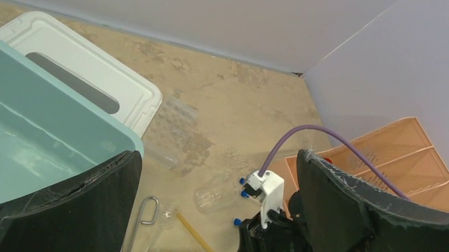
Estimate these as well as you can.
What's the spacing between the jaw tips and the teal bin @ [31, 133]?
about 38.6 centimeters

